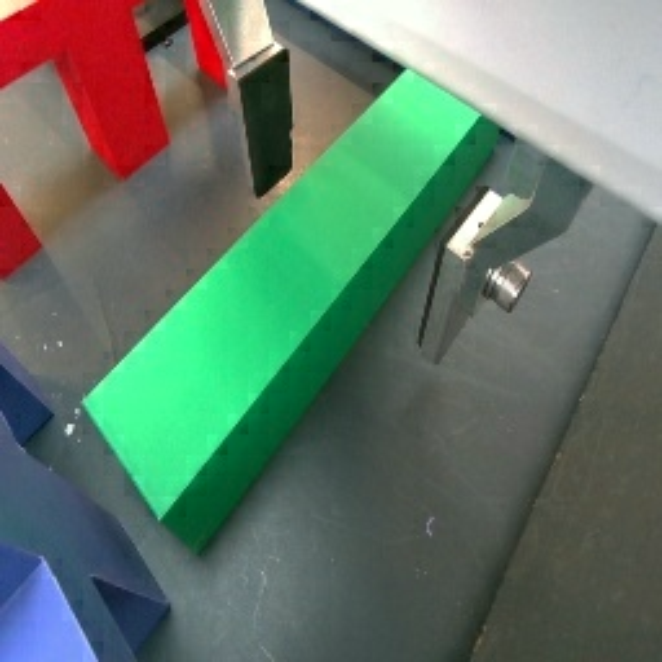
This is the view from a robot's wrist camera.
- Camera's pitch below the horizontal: 58 degrees
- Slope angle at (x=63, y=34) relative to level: 88 degrees
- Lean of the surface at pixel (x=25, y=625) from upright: 86 degrees
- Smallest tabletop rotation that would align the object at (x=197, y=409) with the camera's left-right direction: 48 degrees
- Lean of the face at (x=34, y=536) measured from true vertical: 1 degree
